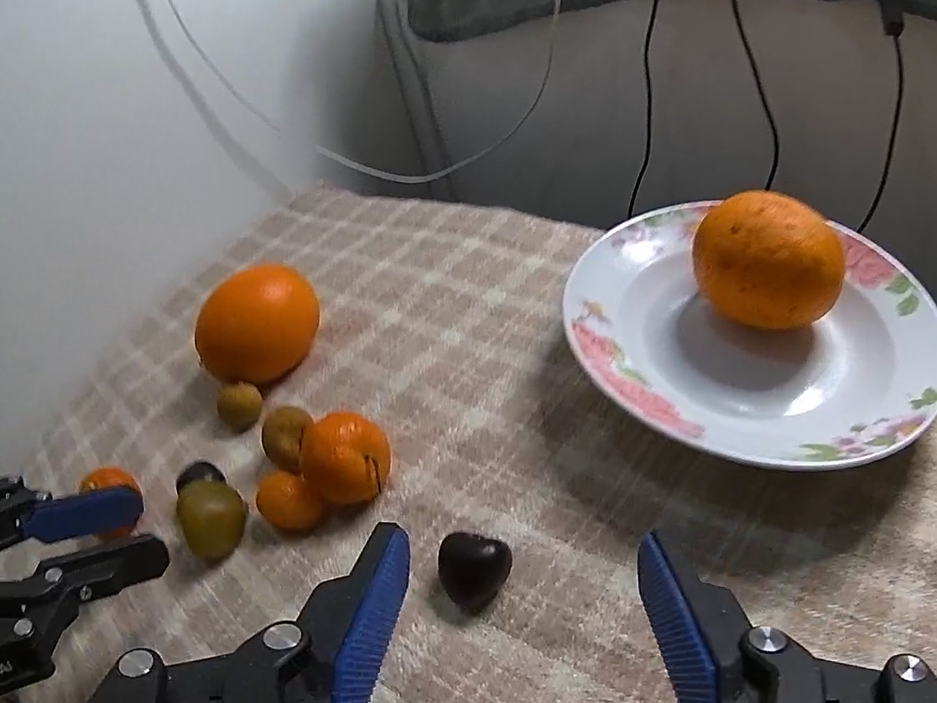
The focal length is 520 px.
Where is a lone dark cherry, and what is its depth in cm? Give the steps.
Pixel: (476, 567)
Opposite edges: (437, 562), (504, 582)
Size in the image = √((504 − 437)² + (582 − 562)²) = 70 px
Physical size ≈ 2.3 cm
Distance = focal length × physical size ÷ size in the image = 520 × 2.3 ÷ 70 = 17.1 cm
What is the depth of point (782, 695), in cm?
5.8
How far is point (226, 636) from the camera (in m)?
0.166
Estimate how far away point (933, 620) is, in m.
0.125
